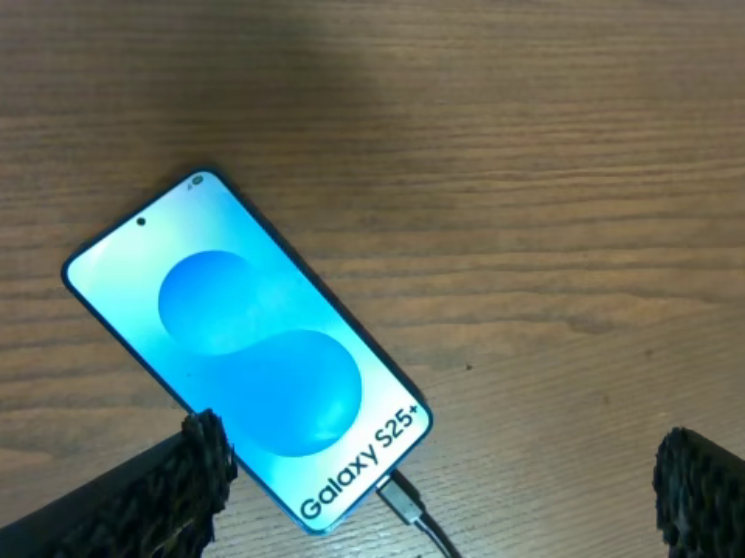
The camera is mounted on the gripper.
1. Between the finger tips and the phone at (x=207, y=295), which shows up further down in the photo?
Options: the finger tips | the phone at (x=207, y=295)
the finger tips
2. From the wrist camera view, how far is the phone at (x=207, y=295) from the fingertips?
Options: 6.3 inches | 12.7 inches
6.3 inches
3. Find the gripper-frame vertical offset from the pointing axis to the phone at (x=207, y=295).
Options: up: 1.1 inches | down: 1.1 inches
down: 1.1 inches
